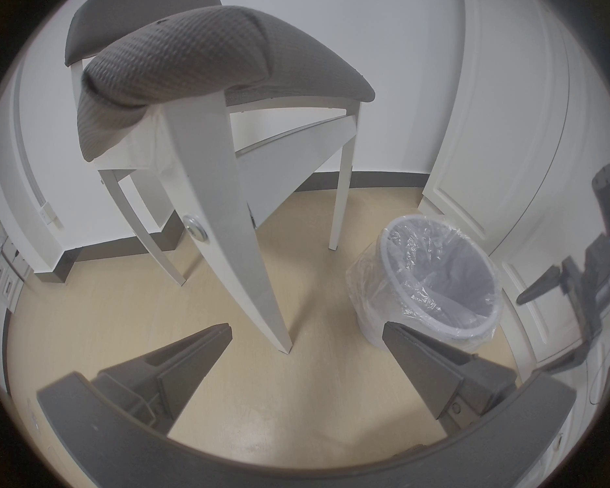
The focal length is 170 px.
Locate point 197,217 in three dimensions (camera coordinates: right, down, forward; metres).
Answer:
(-0.043, -0.011, 0.061)

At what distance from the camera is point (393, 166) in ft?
2.534

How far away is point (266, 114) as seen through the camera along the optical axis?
52.1cm

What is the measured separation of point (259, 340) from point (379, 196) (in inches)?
31.21

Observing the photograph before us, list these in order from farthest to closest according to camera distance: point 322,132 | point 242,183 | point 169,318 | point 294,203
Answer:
point 294,203 → point 169,318 → point 322,132 → point 242,183

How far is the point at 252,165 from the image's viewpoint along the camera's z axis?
7.9 cm

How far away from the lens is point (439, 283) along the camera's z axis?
0.921 feet

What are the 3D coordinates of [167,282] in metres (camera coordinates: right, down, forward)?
(-0.438, 0.123, 0.437)

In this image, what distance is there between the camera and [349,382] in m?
0.290

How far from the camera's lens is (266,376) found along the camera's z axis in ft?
0.974

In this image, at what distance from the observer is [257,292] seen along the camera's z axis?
0.117m

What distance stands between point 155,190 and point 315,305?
62.5cm

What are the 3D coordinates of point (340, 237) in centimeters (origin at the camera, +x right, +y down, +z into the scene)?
(12.5, -2.1, 58.1)

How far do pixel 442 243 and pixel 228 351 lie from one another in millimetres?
519

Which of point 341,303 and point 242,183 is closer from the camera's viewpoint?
point 242,183

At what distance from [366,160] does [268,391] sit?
3.030 ft

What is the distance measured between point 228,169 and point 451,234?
1.238ft

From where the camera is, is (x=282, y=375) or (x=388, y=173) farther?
(x=388, y=173)

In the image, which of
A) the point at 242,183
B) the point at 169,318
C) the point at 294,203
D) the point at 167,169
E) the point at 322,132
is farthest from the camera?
the point at 294,203

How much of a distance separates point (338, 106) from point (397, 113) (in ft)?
1.852

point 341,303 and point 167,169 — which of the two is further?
point 341,303

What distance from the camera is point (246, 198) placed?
7.8 centimetres

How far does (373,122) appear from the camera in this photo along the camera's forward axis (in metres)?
0.598
